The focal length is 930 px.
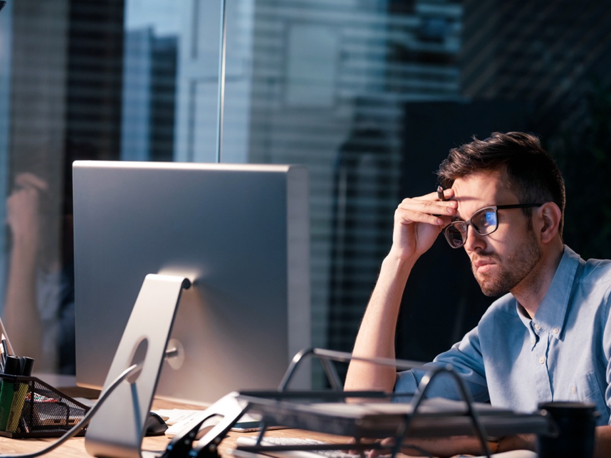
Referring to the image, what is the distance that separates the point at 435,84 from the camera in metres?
4.22

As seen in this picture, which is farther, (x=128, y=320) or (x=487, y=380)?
(x=487, y=380)

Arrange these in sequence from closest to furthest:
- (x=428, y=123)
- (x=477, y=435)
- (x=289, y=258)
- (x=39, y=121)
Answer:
1. (x=477, y=435)
2. (x=289, y=258)
3. (x=39, y=121)
4. (x=428, y=123)

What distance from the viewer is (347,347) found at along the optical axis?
410 centimetres

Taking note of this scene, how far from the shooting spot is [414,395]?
3.78ft

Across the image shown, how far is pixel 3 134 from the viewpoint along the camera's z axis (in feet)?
9.93

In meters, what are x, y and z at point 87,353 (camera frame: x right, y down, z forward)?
(-0.37, 0.21, 1.58)

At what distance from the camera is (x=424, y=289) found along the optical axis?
11.7 ft

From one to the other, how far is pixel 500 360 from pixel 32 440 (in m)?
0.94

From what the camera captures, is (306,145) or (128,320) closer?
(128,320)

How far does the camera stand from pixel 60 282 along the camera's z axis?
309 centimetres

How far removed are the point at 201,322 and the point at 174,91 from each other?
228 cm

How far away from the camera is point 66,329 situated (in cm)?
308

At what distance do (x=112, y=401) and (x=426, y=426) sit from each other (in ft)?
1.97

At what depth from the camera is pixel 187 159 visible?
140 inches

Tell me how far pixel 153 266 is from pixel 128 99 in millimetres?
2062

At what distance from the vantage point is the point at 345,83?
4079 millimetres

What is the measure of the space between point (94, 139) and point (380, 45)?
1.49m

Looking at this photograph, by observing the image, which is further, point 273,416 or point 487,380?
point 487,380

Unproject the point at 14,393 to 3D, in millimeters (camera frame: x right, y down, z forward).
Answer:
(-517, 294, 1638)

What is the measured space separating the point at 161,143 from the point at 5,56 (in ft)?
2.26

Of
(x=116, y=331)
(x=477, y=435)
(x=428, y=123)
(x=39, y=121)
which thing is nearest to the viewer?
(x=477, y=435)

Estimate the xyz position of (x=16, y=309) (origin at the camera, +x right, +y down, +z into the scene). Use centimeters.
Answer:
(-95, 26, 301)
